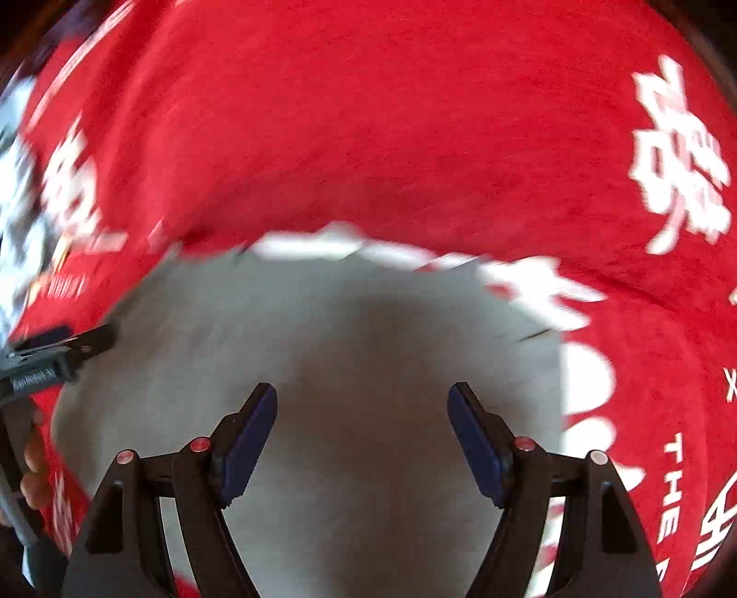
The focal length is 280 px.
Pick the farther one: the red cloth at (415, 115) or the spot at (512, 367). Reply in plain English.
I think the spot at (512, 367).
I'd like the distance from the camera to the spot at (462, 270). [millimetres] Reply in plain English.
234 mm, roughly.
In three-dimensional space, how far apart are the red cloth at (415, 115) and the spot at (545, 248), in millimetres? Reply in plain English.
132 mm
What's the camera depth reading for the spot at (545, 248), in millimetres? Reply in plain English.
That's 175 mm.
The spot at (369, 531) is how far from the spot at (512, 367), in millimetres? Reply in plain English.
They're about 149 mm apart.
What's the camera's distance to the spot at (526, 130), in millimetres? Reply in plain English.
It's roughly 122 mm from the lens.
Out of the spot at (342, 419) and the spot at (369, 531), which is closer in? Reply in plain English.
The spot at (369, 531) is nearer.
